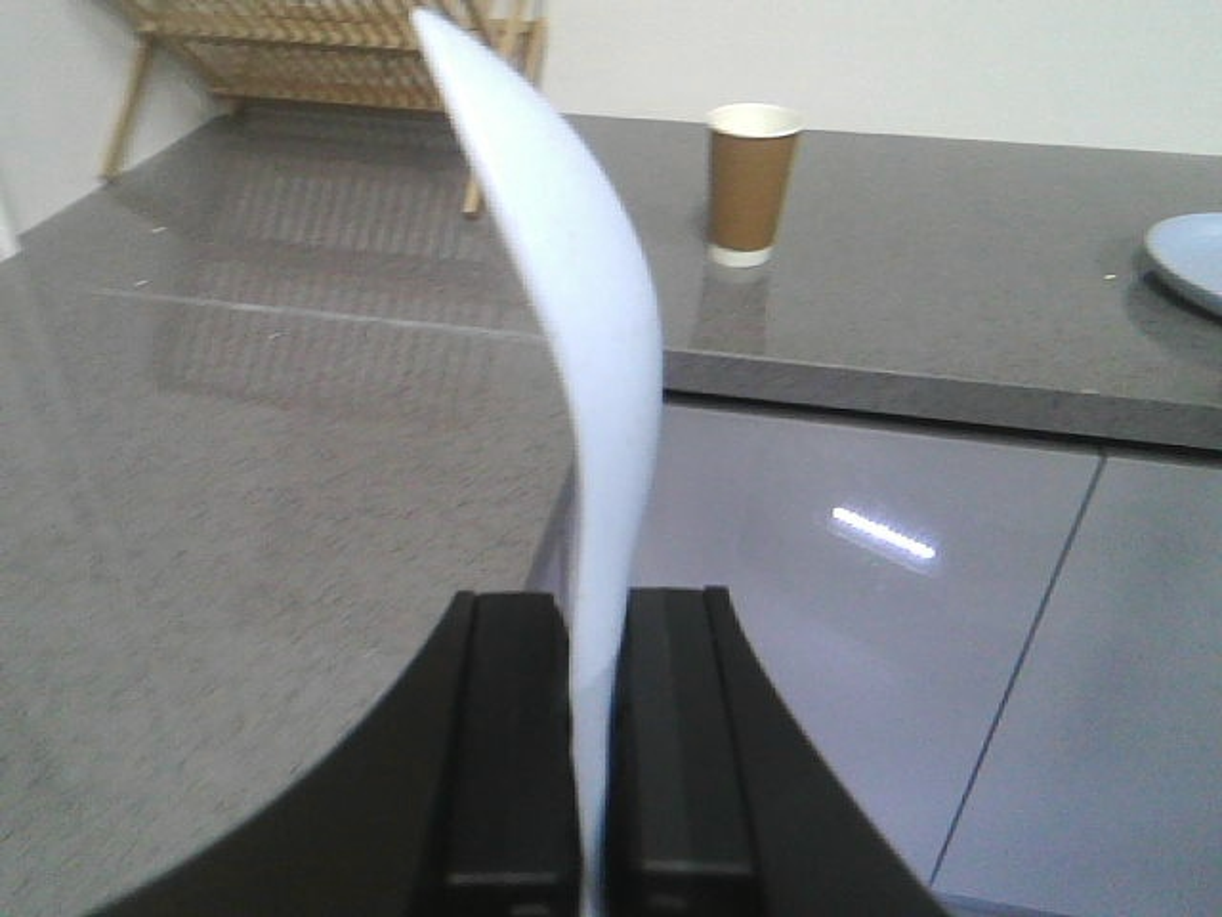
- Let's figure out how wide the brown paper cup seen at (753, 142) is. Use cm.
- I'd say 6.8 cm.
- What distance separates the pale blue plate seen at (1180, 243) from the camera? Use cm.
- Maybe 92.2 cm.
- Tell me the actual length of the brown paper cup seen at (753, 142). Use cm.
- Looks like 15.0 cm.
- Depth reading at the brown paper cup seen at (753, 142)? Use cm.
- 82.6 cm from the camera.
